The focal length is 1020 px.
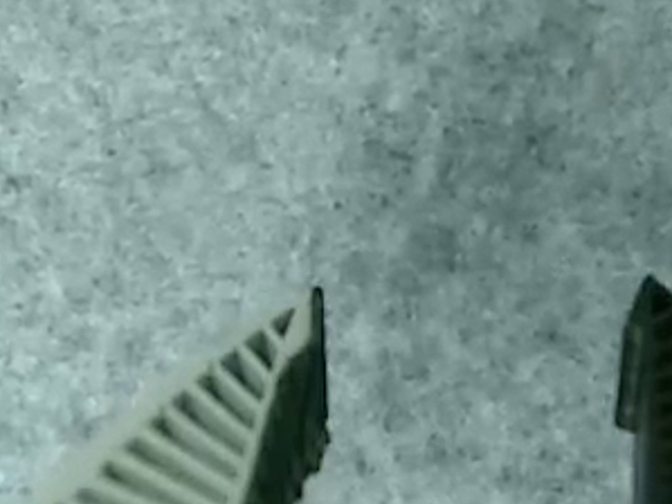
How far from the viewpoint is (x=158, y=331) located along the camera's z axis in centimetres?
13.4

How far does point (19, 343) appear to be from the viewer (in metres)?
0.136

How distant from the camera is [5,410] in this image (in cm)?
13.8

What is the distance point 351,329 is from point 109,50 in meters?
0.046

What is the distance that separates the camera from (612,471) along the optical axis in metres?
0.134

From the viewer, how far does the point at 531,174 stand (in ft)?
0.409

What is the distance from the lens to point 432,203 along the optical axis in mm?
126

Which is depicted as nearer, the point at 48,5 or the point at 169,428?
the point at 169,428

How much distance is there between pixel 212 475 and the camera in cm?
9.2

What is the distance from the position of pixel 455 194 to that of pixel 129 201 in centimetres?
4.1

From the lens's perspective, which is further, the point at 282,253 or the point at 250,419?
the point at 282,253

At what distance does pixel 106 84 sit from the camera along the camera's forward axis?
0.126 metres

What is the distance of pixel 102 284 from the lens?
0.133 metres

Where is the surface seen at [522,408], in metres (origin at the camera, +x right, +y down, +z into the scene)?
(0.024, 0.020, 0.132)

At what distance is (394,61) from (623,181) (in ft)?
0.105

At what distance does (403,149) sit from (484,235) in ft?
0.049

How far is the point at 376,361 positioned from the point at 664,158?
0.145 feet

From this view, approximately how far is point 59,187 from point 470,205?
0.051m

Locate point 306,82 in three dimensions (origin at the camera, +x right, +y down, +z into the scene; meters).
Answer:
(-0.004, -0.021, 0.124)

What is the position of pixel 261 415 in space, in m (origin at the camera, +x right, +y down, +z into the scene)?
(-0.007, 0.015, 0.099)

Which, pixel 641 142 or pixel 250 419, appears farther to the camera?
pixel 641 142
